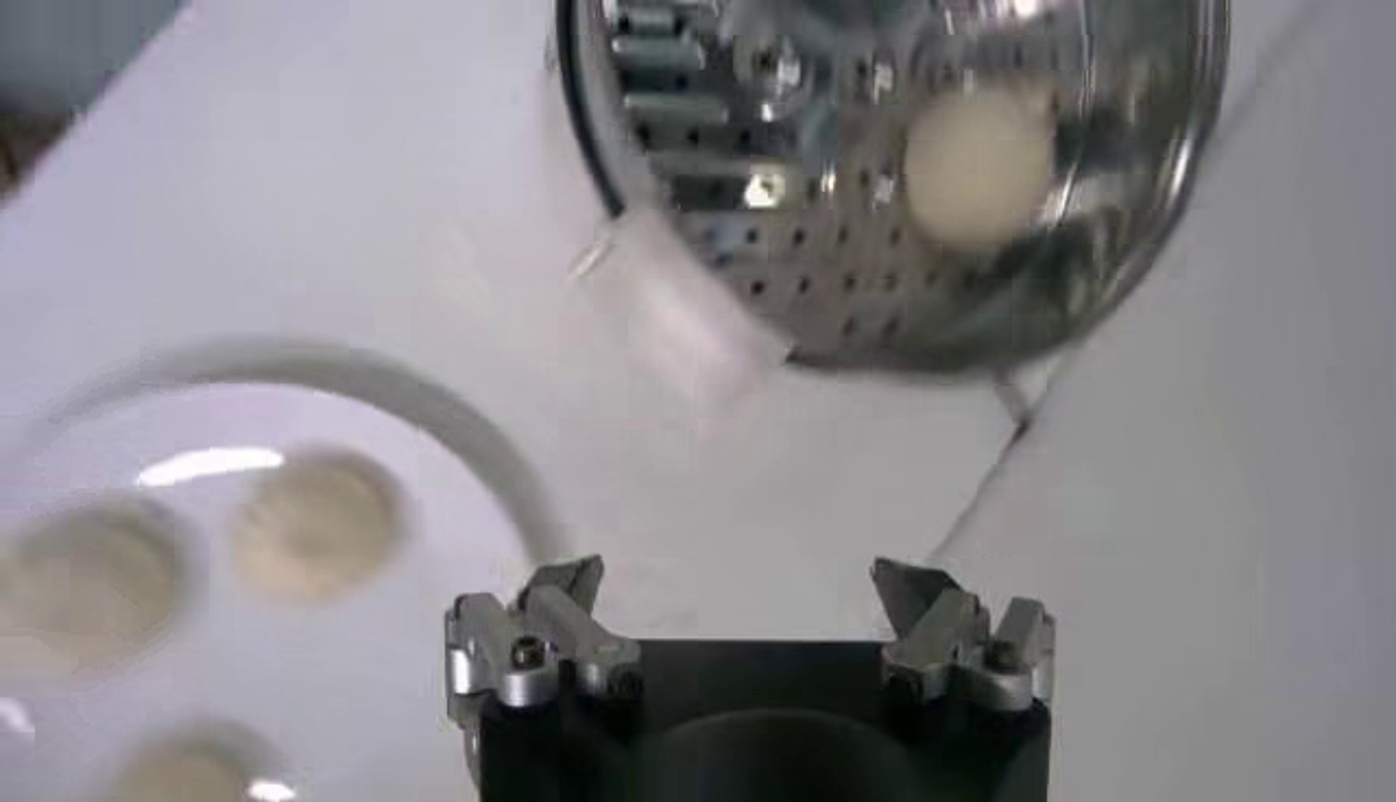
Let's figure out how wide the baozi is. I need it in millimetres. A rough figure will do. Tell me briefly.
About 69 millimeters across.
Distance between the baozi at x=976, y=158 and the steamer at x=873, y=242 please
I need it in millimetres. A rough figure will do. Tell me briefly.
approx 60 millimeters
